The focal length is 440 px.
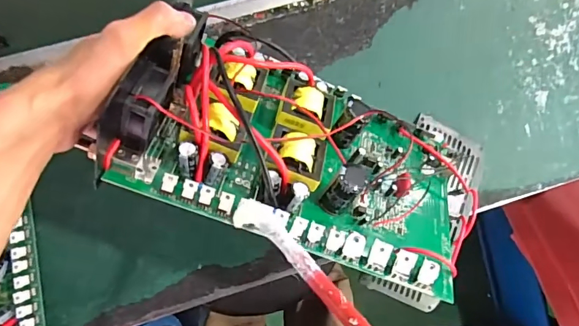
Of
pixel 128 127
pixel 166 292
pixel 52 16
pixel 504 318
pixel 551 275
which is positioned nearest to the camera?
pixel 128 127

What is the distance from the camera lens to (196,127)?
31.5 cm

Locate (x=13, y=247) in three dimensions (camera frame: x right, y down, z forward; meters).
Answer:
(-0.257, 0.079, 0.408)

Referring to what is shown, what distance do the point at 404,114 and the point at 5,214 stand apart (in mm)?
365

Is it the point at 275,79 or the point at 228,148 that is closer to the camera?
the point at 228,148

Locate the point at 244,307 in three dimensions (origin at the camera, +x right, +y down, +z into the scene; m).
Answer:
(-0.083, 0.264, 0.799)

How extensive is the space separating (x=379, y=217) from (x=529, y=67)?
256mm

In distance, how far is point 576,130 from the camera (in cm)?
49.0

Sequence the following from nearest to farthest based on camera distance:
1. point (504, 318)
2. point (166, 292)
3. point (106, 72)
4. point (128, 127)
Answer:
point (106, 72) → point (128, 127) → point (166, 292) → point (504, 318)

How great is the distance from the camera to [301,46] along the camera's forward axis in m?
0.440

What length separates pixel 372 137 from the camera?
1.402ft

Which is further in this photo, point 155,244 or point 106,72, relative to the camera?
point 155,244

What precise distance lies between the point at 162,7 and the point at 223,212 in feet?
0.482

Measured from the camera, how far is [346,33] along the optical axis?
0.444 m

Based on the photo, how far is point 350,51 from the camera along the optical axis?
0.449 m

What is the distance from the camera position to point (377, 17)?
1.460 ft

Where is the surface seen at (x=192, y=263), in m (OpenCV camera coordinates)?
(-0.100, 0.104, 0.454)

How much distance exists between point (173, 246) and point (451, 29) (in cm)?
36.4

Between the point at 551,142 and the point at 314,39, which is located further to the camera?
the point at 551,142

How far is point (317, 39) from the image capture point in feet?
1.447

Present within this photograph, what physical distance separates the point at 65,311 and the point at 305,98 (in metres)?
0.326

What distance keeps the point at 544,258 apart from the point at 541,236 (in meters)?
0.049

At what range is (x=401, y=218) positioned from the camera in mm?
381
